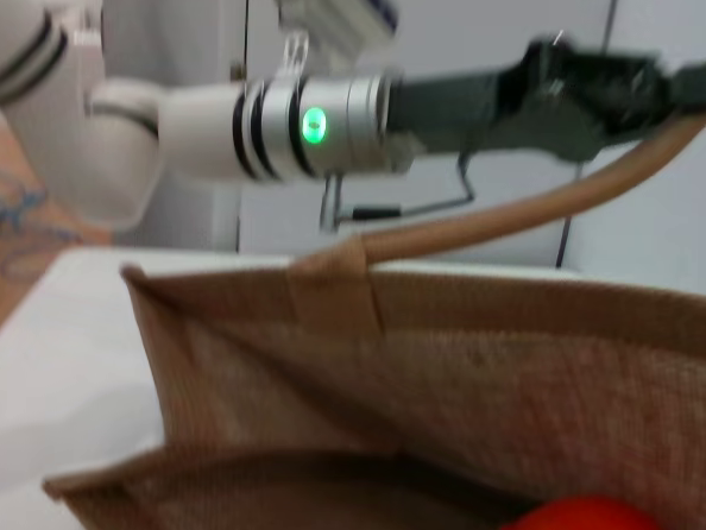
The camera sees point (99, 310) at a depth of 63.2 cm.
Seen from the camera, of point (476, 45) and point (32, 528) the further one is point (476, 45).
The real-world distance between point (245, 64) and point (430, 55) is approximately 19.8 cm.
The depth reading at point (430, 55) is 78.1 cm.
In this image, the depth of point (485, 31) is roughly 77.9 cm.
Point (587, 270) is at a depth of 83.4 cm.
